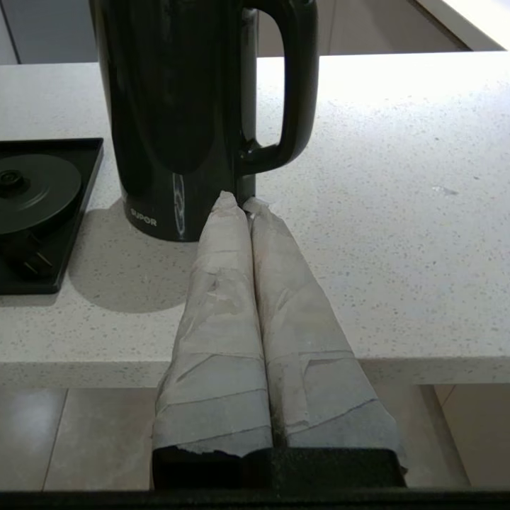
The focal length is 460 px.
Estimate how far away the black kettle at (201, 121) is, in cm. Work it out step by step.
Real size ≈ 16.3 cm
Endpoints: (110, 121), (312, 121)
Apparent size = 312 - 110 = 202 px
Depth = focal length * real size / apparent size = 460 * 16.3 / 202 = 37.1 cm
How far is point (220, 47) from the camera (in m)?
0.318
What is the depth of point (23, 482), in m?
1.117
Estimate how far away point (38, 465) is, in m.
1.142
